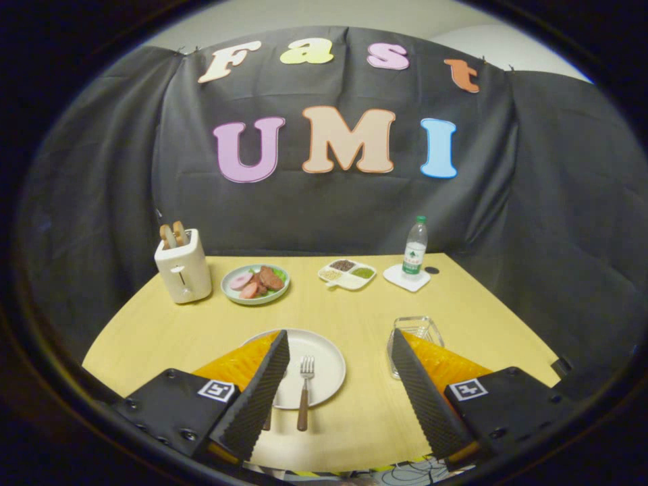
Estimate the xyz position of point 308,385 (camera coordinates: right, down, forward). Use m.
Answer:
(-0.033, 0.270, 0.294)

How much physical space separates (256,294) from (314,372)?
0.30 metres

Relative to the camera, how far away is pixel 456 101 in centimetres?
62.4

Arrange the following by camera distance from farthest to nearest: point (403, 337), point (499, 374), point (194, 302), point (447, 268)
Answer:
point (447, 268) > point (194, 302) > point (403, 337) > point (499, 374)

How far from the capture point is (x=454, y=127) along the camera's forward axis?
677mm

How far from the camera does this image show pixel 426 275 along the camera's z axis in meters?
0.67

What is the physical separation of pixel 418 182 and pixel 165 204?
1.10m

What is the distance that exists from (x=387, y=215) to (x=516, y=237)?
636 millimetres

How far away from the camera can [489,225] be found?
2.696ft

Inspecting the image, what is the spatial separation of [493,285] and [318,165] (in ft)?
3.39

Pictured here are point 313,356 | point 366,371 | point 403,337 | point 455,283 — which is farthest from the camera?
point 455,283

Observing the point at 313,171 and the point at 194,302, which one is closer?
the point at 194,302

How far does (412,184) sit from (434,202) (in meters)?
0.13

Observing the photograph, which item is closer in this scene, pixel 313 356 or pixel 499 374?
pixel 499 374

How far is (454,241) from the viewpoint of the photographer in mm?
863

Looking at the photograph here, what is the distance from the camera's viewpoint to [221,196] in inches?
31.87

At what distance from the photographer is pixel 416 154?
73.9 cm

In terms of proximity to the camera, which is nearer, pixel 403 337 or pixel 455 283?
pixel 403 337

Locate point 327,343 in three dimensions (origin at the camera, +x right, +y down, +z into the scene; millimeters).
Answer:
(2, 220, 382)

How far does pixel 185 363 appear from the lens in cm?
31.4

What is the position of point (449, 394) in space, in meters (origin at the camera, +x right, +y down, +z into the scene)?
(0.046, 0.066, 0.054)

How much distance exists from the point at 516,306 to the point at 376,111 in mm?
1138

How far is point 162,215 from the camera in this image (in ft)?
2.73
